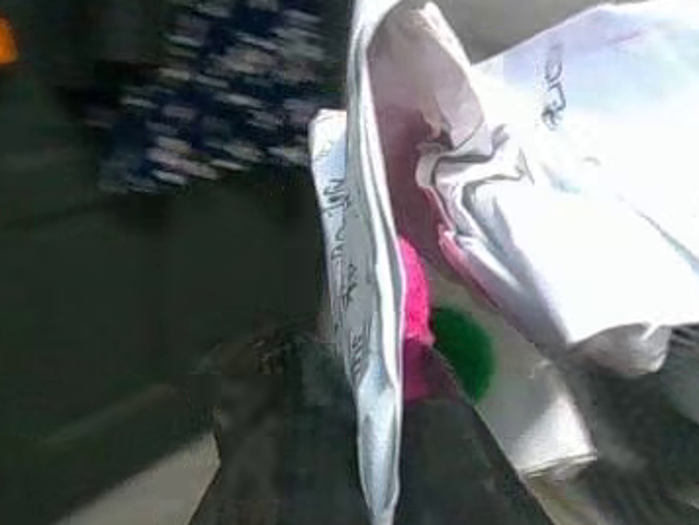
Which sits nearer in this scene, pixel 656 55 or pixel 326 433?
pixel 326 433

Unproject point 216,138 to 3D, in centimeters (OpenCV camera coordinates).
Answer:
(-19.3, -17.6, 115.0)

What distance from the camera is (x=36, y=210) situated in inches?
39.04

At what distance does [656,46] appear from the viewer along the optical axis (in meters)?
0.118

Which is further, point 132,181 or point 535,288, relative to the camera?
point 132,181

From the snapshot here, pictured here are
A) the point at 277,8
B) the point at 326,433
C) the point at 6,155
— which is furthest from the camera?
the point at 277,8

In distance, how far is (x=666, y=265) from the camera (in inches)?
3.85

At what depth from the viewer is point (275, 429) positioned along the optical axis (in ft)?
0.224

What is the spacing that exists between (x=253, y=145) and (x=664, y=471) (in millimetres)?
858

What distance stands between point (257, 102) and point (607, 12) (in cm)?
110.6

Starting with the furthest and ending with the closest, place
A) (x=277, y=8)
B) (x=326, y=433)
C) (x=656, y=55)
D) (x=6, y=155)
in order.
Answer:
(x=277, y=8) > (x=6, y=155) > (x=656, y=55) > (x=326, y=433)

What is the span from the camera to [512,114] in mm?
117

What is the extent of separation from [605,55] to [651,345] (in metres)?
0.047

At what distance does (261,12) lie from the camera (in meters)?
1.149

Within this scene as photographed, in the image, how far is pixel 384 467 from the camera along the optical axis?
0.067m

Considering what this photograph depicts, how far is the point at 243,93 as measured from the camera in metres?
1.178

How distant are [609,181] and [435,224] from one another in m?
0.023

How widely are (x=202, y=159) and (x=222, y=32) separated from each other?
0.173 meters

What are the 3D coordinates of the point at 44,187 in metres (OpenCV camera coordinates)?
(-0.387, -0.095, 0.993)

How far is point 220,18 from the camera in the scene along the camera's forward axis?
1.099 metres

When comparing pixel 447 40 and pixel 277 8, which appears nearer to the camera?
pixel 447 40

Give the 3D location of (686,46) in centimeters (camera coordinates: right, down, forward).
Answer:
(4.6, -2.9, 11.7)
